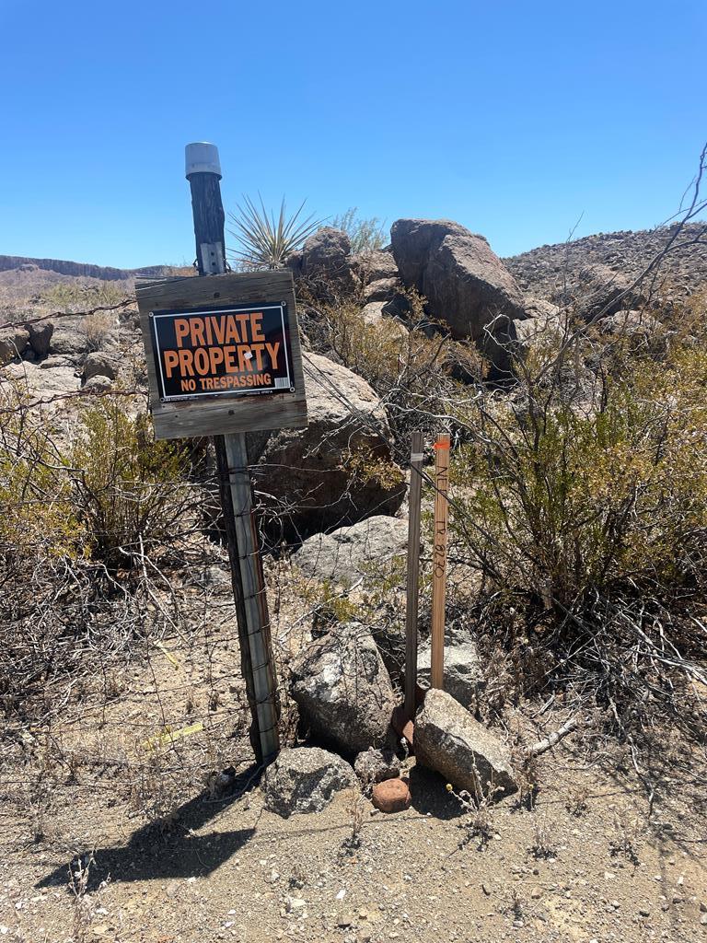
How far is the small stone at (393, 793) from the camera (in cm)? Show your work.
Opposite edges: (371, 796), (411, 796)
True size ~ 16.9 cm
Apparent size = 411 - 371 = 40 px
Focal length ~ 670 px
Depth = focal length * true size / apparent size = 670 * 16.9 / 40 = 283.1 cm
